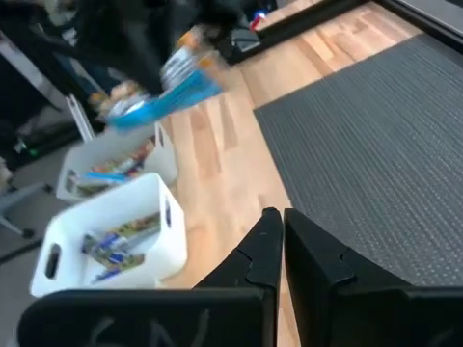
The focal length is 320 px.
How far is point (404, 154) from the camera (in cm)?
43.6
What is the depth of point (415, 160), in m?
0.42
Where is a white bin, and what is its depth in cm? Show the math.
Location: (140, 198)
Edge pixels: (44, 238), (185, 228)
Apparent size = sqrt((185 - 44)**2 + (238 - 228)**2) = 141 px
True size ~ 20.7 cm
Depth = focal length * true size / apparent size = 320 * 20.7 / 141 = 47.0 cm
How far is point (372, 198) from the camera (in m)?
0.41
